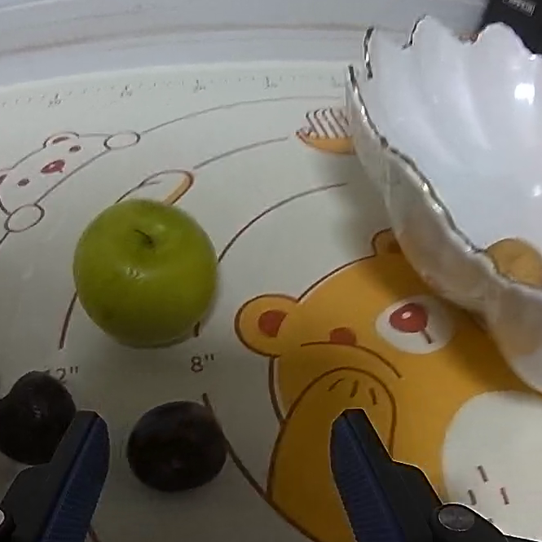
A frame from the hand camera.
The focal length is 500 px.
Measured in real life, the narrower of the green apple and the dark berry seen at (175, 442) is the dark berry.
Pushing the white scalloped bowl seen at (469, 138) to the green apple moves it, in depth from the camera, closer
The vertical direction in the picture that takes the dark berry to the white scalloped bowl seen at (469, 138) is up.
For the white scalloped bowl seen at (469, 138) to be centred across the width of the image, it must move to the left.
versus the white scalloped bowl seen at (469, 138), the dark berry in camera depth: closer
